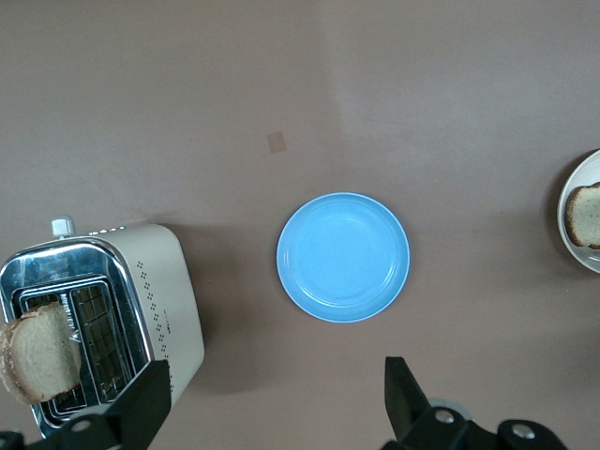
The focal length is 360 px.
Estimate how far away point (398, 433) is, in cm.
12.2
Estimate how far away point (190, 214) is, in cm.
56.8
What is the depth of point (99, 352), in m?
0.414
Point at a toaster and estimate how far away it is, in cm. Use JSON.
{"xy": [119, 281], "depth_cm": 39.5}
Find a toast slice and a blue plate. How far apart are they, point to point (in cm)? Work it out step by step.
Toast slice: at (40, 360), depth: about 38.6 cm
Blue plate: at (342, 248), depth: about 55.8 cm
Offset in the image plane: about 35.9 cm
Depth offset = 55.8 - 38.6 = 17.2 cm
Straight-line distance = sqrt(offset in the image plane^2 + depth offset^2) = sqrt(35.9^2 + 17.2^2) = 39.8 cm
